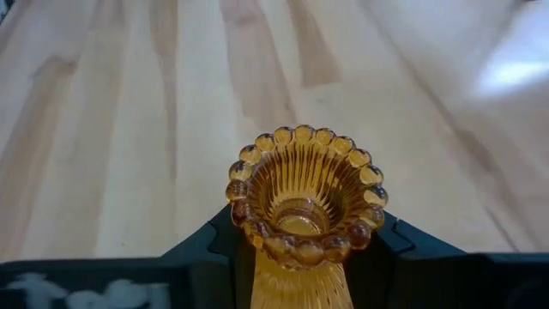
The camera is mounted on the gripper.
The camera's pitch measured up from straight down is 33 deg.
